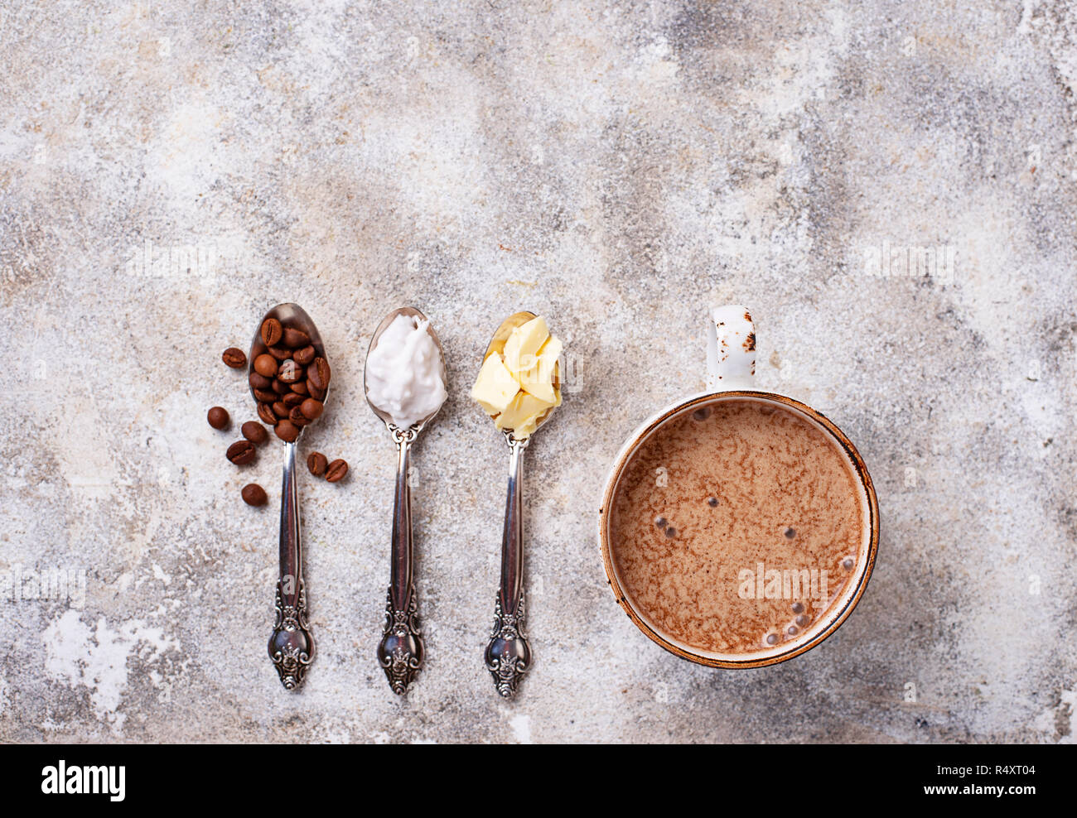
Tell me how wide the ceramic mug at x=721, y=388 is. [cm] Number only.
8.3
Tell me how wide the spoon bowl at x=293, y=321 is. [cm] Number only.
2.5
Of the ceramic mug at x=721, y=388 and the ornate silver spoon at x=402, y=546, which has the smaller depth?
ceramic mug
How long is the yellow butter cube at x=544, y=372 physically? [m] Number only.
0.022
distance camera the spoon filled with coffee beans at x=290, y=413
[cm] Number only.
34.2
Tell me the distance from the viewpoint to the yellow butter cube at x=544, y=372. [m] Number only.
0.330
